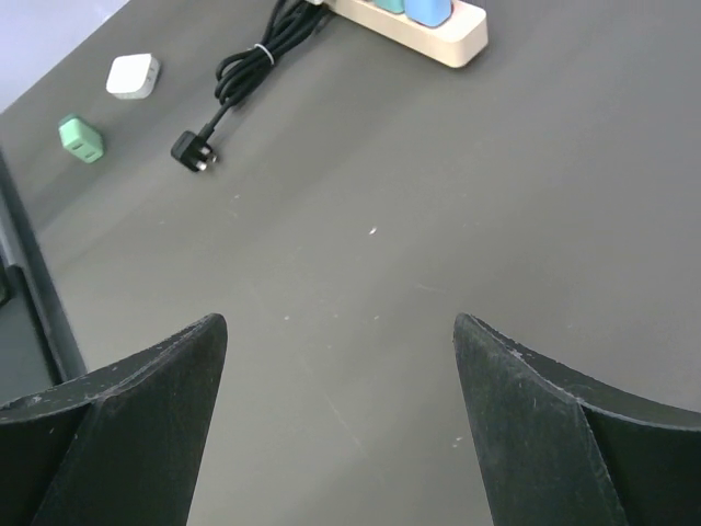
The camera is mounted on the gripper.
How much distance separates the camera from the white adapter seen at (134,75)?

around 54.3 centimetres

Tell me the width of the white adapter seen at (134,75) in the real world.

around 6.8 centimetres

Please tell me the depth of the green adapter seen at (81,138) as seen from the camera.

around 50.6 centimetres

